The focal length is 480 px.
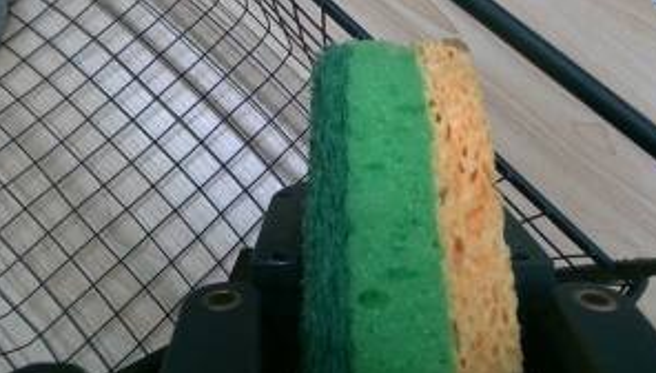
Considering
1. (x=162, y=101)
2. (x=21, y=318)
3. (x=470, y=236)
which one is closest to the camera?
(x=470, y=236)

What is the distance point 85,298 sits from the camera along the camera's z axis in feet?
0.572

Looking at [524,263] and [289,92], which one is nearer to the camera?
[524,263]

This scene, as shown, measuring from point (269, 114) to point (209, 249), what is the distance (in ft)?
0.191

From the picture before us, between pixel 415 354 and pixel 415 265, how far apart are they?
11 millimetres

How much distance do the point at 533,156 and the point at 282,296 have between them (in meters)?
0.151

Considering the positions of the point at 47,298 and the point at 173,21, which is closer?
the point at 47,298

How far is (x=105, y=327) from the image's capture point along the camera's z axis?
17.2 centimetres

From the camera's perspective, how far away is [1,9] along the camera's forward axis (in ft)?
0.646

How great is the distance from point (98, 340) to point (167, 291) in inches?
1.11

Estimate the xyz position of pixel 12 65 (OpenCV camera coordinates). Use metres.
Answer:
(-0.128, -0.049, 0.198)

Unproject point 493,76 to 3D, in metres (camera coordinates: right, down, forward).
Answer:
(0.070, -0.047, 0.203)

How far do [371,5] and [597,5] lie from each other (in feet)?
0.339

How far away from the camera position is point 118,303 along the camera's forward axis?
0.174 m

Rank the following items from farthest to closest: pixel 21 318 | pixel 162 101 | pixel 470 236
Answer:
pixel 162 101 > pixel 21 318 > pixel 470 236

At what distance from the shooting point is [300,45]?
0.201 m

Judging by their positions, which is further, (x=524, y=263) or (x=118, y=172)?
(x=118, y=172)

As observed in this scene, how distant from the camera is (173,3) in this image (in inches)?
8.16

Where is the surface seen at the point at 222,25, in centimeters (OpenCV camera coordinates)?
(-4.4, -6.8, 20.5)

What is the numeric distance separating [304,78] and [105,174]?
8.7cm

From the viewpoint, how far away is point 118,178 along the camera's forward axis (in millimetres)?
187

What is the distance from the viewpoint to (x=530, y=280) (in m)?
0.075

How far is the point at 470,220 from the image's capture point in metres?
0.066
